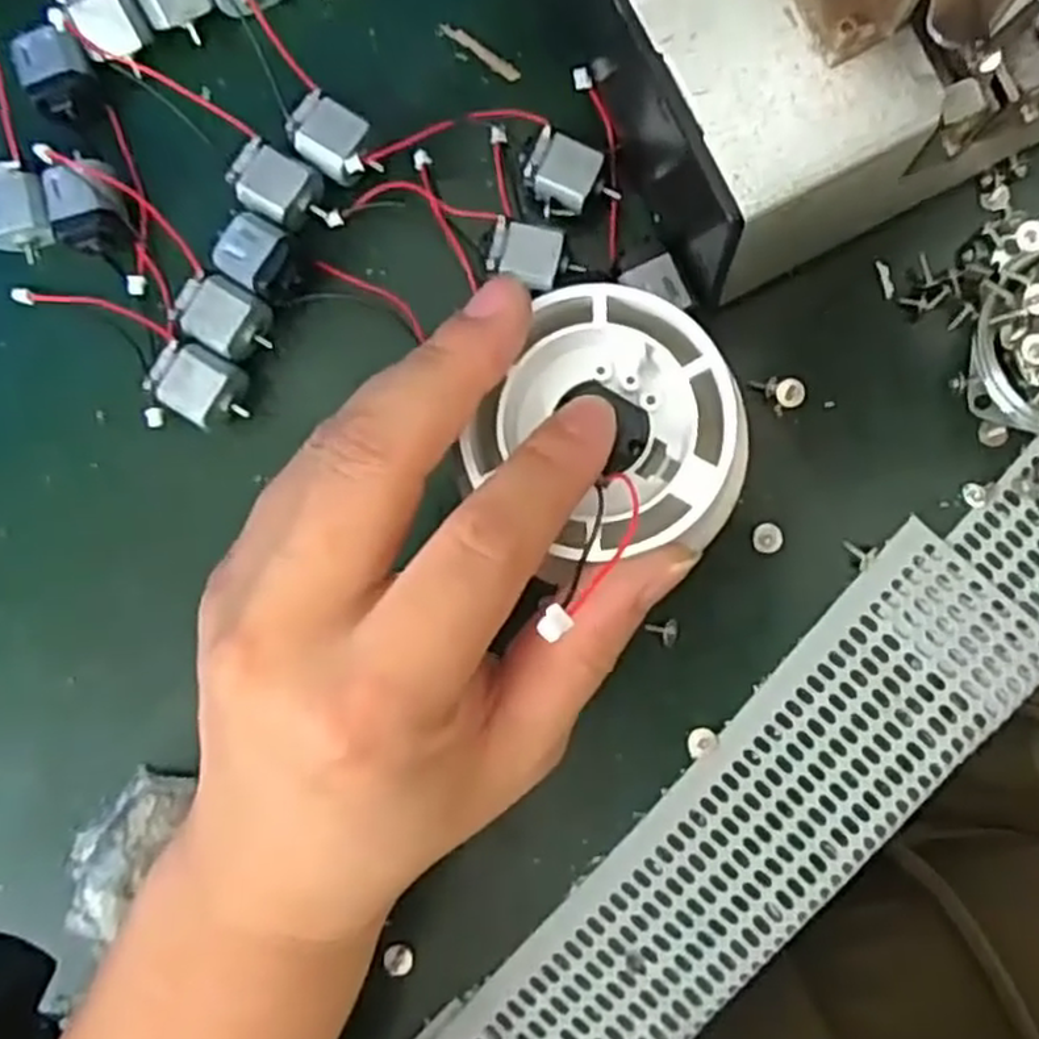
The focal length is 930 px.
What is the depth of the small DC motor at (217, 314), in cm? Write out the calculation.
Opposite edges: (180, 293), (270, 344)
Actual span: about 2.9 cm
Apparent span = sqrt((270 - 180)^2 + (344 - 293)^2) = 103 px
Depth = focal length * actual span / apparent span = 930 * 2.9 / 103 = 26.2 cm
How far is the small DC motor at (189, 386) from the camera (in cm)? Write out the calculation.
Opposite edges: (151, 368), (248, 416)
Actual span: about 3.1 cm
Apparent span = sqrt((248 - 151)^2 + (416 - 368)^2) = 108 px
Depth = focal length * actual span / apparent span = 930 * 3.1 / 108 = 26.7 cm
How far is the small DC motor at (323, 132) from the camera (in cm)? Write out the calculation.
Opposite edges: (289, 117), (364, 170)
Actual span: about 2.6 cm
Apparent span = sqrt((364 - 289)^2 + (170 - 117)^2) = 92 px
Depth = focal length * actual span / apparent span = 930 * 2.6 / 92 = 26.3 cm
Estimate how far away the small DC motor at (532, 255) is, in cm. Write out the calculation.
Opposite edges: (489, 247), (567, 266)
Actual span: about 2.3 cm
Apparent span = sqrt((567 - 489)^2 + (266 - 247)^2) = 80 px
Depth = focal length * actual span / apparent span = 930 * 2.3 / 80 = 26.7 cm
